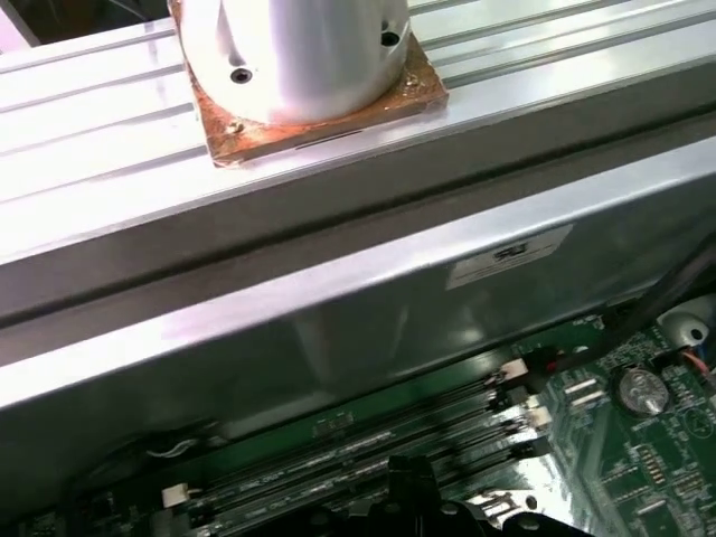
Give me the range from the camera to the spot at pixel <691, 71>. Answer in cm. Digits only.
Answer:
7.1
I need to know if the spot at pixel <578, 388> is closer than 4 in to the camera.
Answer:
no
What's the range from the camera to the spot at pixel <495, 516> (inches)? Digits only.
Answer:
6.8
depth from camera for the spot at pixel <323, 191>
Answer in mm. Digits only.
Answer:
61
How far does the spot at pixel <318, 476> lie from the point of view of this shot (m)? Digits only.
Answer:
0.182
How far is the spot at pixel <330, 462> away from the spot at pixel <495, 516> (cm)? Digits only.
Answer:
6.9
